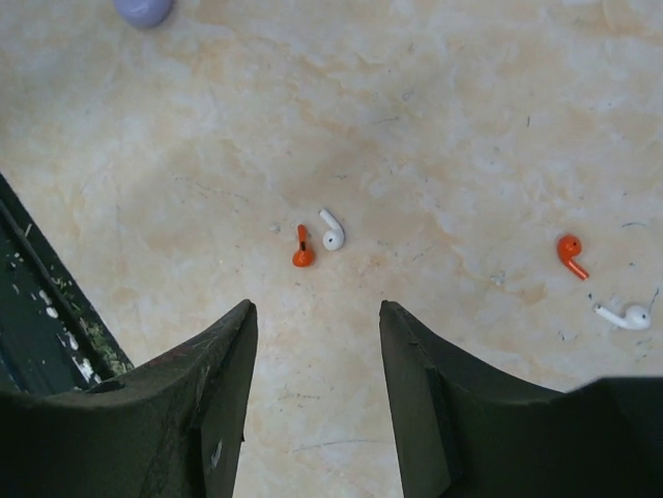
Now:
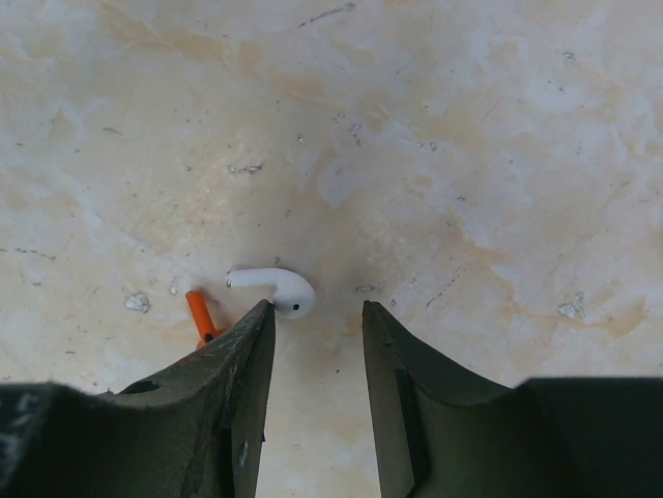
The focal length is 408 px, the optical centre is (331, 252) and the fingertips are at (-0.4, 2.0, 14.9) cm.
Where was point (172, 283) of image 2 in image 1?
[292, 222]
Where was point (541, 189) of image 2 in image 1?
[481, 208]
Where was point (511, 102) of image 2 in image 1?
[466, 165]
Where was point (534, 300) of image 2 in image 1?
[474, 269]
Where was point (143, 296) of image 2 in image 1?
[278, 225]
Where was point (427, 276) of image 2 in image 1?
[415, 243]
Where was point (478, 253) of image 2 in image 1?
[444, 236]
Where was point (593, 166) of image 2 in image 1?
[510, 201]
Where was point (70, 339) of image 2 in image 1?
[240, 240]
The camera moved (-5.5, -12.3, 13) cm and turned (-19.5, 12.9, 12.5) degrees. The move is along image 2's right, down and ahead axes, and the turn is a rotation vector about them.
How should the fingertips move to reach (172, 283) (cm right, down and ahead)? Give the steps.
In image 1: (292, 222)
Lens distortion: small
Corrected for the turn = (292, 222) rotated by (19.5, -12.9, -12.5) degrees = (164, 90)
Parallax in y = 90 − 283 = -193 px
Pixels from centre = 90 − 252 = -162 px
Depth = (focal length × move down − pixels from centre × move ahead) ÷ parallax = (408 × (-12.3) − (-162) × 13) ÷ (-193) = (-5018.4 − (-2106)) ÷ (-193) = -2912.4 ÷ (-193) = 15.1 cm
Right of the camera = (x − centre x) × depth ÷ focal length = (172 − 331) × 15.1 ÷ 408 = -5.9 cm
Down from the camera = (y − centre y) × depth ÷ focal length = (283 − 252) × 15.1 ÷ 408 = 1.1 cm
From the fingertips = (right, down, depth) − fingertips = (-5.9, 1.1, 15.1) − (-0.4, 2.0, 14.9) = (-5.5, -0.9, 0.2) cm
Between the fingers? no
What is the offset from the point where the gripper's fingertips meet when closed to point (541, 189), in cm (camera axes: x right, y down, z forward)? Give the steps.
In image 1: (481, 208)
Lens distortion: small
Corrected for the turn = (481, 208) rotated by (19.5, -12.9, -12.5) degrees = (364, 39)
Parallax in x = 364 − 541 = -177 px
Pixels from centre = 364 − 331 = 33 px
Depth = (focal length × move right − pixels from centre × move ahead) ÷ parallax = (408 × (-5.5) − 33 × 13) ÷ (-177) = (-2244 − 429) ÷ (-177) = -2673 ÷ (-177) = 15.1 cm
Right of the camera = (x − centre x) × depth ÷ focal length = (541 − 331) × 15.1 ÷ 408 = 7.8 cm
Down from the camera = (y − centre y) × depth ÷ focal length = (189 − 252) × 15.1 ÷ 408 = -2.3 cm
From the fingertips = (right, down, depth) − fingertips = (7.8, -2.3, 15.1) − (-0.4, 2.0, 14.9) = (8.2, -4.3, 0.2) cm
Between the fingers? no
